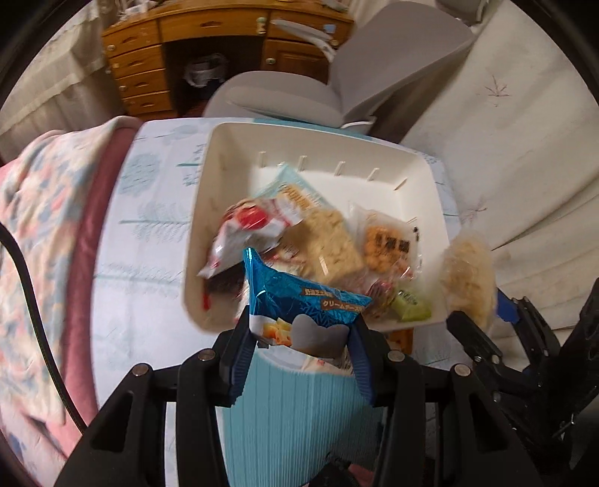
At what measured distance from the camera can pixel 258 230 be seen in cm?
21.1

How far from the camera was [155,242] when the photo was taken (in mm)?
273

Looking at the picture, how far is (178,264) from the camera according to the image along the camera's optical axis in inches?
10.75

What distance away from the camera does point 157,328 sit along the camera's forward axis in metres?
0.246

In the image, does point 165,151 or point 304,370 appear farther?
point 165,151

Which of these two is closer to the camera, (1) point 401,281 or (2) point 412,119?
(1) point 401,281

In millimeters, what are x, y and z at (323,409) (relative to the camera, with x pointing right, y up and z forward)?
(34, -208, 258)

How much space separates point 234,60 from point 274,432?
1678 mm

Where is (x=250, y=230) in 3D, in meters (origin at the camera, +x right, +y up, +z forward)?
(-0.044, 0.022, 0.210)

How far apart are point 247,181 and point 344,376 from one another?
1.006 feet

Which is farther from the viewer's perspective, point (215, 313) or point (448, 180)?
point (448, 180)

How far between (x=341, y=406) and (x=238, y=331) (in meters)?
0.260

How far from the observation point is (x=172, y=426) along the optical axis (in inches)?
8.27

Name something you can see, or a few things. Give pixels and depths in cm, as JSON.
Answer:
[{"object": "red-and-white pack", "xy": [247, 228], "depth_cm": 20.9}, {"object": "rice-crisp bar", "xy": [325, 242], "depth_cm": 25.4}, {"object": "grey chair", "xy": [374, 75], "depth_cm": 39.3}, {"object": "light blue ribbed container", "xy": [300, 420], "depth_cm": 24.9}, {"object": "white bin", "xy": [232, 157], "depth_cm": 29.9}, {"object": "blue foil snack packet", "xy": [300, 299], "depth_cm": 9.7}]

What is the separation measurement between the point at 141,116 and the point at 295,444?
161.7cm

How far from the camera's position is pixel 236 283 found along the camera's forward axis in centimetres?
26.1

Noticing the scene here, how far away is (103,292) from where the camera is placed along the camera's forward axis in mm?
238

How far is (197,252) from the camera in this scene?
0.223 m
